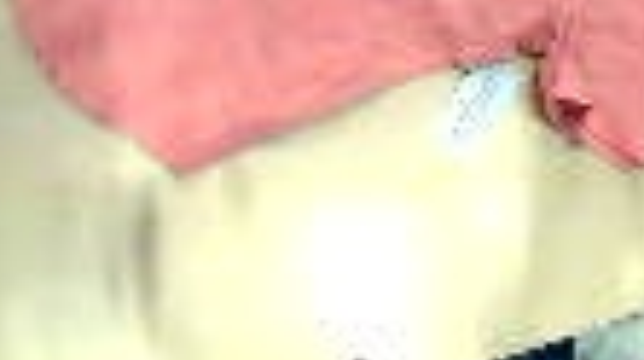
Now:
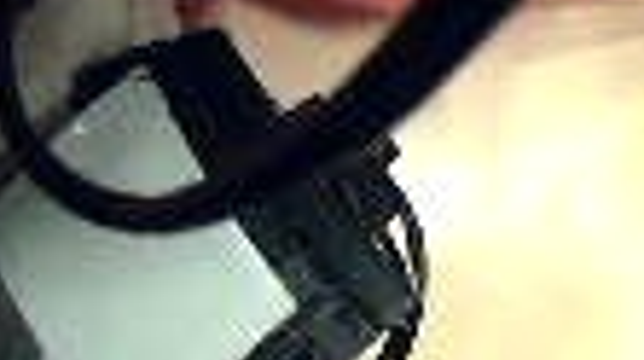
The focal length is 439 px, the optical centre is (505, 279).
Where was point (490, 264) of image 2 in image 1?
[315, 208]
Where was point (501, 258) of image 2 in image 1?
[321, 206]
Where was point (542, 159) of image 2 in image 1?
[342, 166]
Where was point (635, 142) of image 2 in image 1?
[390, 164]
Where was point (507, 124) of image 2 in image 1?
[327, 150]
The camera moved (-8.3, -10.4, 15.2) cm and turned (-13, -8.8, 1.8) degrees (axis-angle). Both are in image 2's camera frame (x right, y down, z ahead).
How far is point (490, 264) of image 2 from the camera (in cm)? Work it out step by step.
In image 1: (315, 208)
Lens distortion: too large to triangulate
Depth by eye ≈ 12.8 cm
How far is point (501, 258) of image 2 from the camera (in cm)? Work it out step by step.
In image 1: (321, 206)
Lens distortion: too large to triangulate
Depth by eye ≈ 12.9 cm
